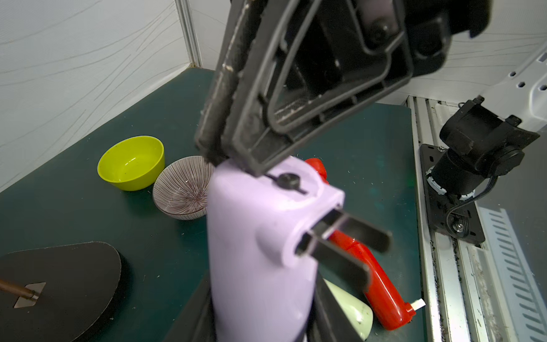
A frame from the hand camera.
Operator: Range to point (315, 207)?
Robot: About 5.9 centimeters.
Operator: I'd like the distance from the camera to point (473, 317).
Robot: About 28.0 centimeters.
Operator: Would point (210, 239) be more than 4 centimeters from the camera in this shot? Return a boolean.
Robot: True
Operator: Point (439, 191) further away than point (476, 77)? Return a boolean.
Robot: False
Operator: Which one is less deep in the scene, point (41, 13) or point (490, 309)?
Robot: Point (490, 309).
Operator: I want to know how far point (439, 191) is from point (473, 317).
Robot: About 17.3 centimeters.
